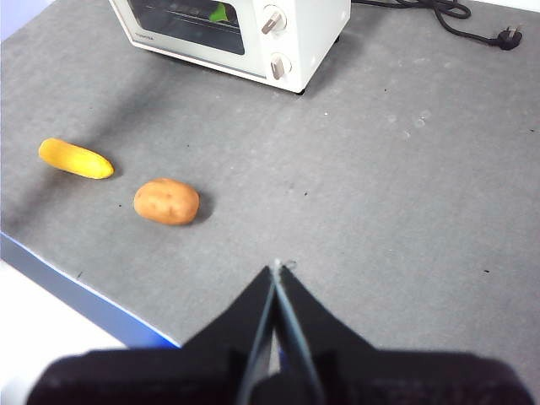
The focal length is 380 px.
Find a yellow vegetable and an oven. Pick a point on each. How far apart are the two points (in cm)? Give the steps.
Yellow vegetable: at (74, 159), depth ≈ 58.1 cm
Oven: at (312, 35), depth ≈ 57.6 cm
Gap across the image ≈ 40.7 cm
Depth gap = 58.1 - 57.6 = 0.5 cm
Distance = sqrt(gap across the image^2 + depth gap^2) = sqrt(40.7^2 + 0.5^2) = 40.7 cm
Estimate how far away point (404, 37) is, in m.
0.69
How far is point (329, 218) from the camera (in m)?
0.53
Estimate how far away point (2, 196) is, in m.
0.60
